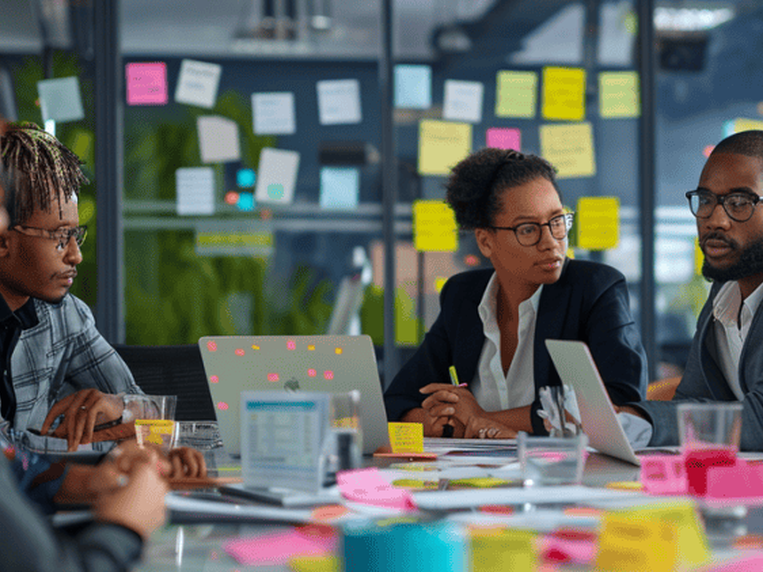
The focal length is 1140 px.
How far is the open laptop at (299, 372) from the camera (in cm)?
196.3
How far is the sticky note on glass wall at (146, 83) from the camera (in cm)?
489.1
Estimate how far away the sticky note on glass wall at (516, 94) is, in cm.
514.8
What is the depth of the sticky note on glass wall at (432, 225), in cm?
505.5
